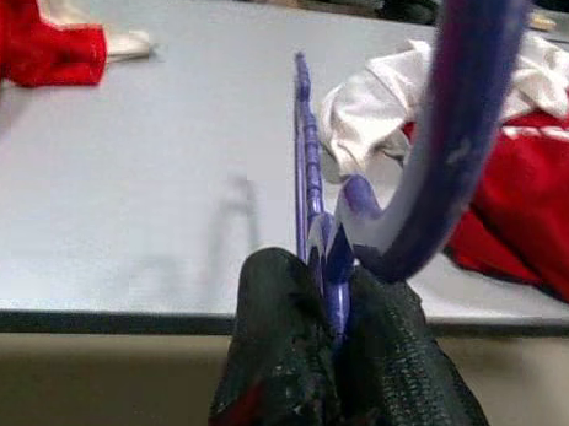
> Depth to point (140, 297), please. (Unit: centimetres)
24.4 centimetres or so.
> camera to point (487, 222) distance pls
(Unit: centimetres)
Roughly 29.5 centimetres from the viewpoint.
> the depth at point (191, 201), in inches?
Somewhere near 12.7 inches.
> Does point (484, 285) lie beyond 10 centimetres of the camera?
Yes
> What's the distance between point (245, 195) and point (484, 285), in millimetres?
Around 160 millimetres, point to point.
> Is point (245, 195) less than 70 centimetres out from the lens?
Yes
